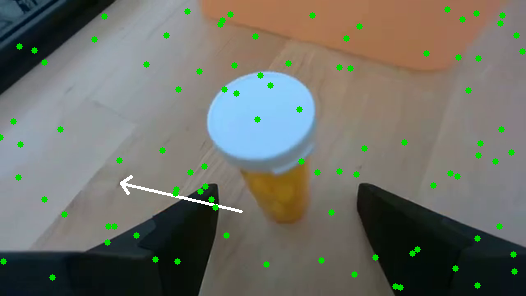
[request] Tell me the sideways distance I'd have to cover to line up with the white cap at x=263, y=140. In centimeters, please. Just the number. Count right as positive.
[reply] -1.0
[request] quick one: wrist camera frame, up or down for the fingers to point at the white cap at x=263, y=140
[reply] up
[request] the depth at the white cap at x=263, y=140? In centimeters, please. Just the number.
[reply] 5.9
